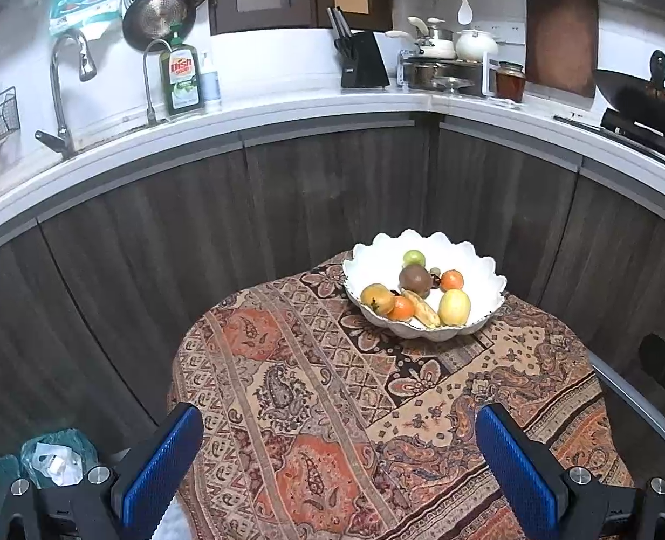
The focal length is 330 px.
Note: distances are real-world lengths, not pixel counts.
[request] Determine the distance from the spot at [587, 341] to the spot at [467, 252].
[reply] 31.1 centimeters.
[request] the depth at the spot at [274, 153]?
[reply] 59.2 centimeters.
[request] Is the spot at [467, 409] at less than 20 centimeters from the camera? Return a boolean.
[reply] False
[request] What distance is the spot at [467, 252] from the camera at?
[reply] 61.5 centimeters.
[request] Give the 3D distance separating the spot at [467, 409] and the spot at [274, 153].
[reply] 53.6 centimeters.
[request] How far back from the lens is the spot at [350, 331]?
[reply] 53.1 centimeters.
[request] Estimate the distance that separates the spot at [269, 318] and the spot at [498, 138].
[reply] 56.2 centimeters.
[request] At what distance from the camera does the spot at [269, 318] appear?
[reply] 56.4 centimeters.
